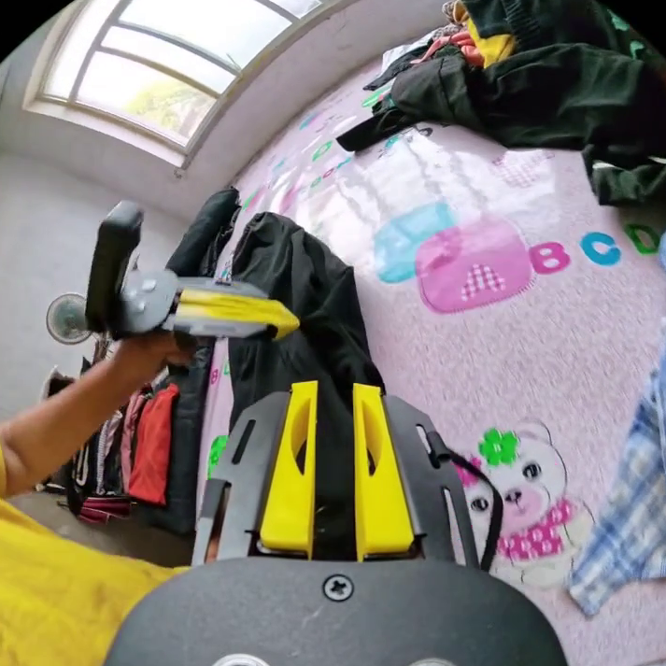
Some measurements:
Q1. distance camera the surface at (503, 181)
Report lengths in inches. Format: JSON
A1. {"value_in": 11.0}

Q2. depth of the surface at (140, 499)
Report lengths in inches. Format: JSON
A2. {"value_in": 19.4}

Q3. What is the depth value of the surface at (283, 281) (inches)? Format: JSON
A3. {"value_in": 18.9}

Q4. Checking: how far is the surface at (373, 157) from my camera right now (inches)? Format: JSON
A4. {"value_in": 20.7}

